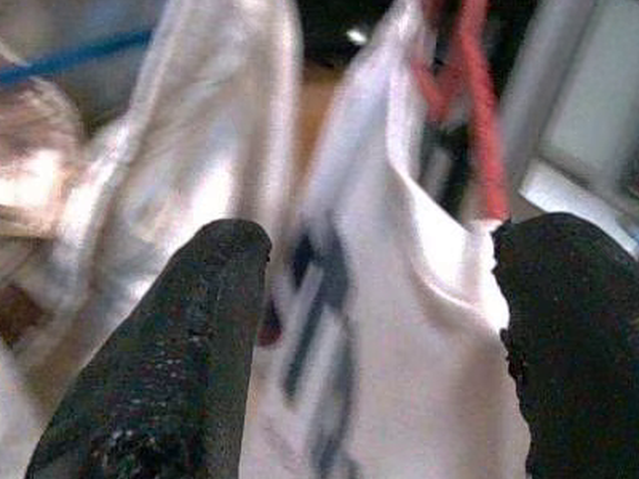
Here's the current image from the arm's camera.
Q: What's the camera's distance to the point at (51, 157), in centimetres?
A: Approx. 26.3 centimetres.
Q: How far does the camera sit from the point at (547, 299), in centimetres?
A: Approx. 8.2 centimetres.
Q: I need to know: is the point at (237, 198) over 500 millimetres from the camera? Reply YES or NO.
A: NO.
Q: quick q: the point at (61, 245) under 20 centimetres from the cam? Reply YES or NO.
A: NO.
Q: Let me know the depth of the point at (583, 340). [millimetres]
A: Approx. 73 millimetres.
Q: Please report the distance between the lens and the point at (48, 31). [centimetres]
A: Approx. 28.7 centimetres.
